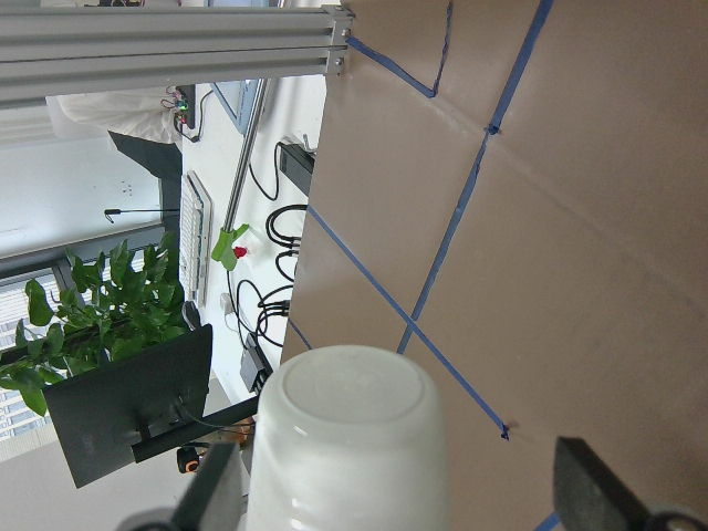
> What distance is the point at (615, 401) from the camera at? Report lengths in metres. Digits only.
0.409
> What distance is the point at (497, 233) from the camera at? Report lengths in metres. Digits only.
0.460
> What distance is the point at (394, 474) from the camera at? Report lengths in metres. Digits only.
0.174
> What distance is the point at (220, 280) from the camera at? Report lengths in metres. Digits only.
1.350
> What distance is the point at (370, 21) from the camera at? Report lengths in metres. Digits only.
0.518
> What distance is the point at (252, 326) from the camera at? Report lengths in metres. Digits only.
1.248
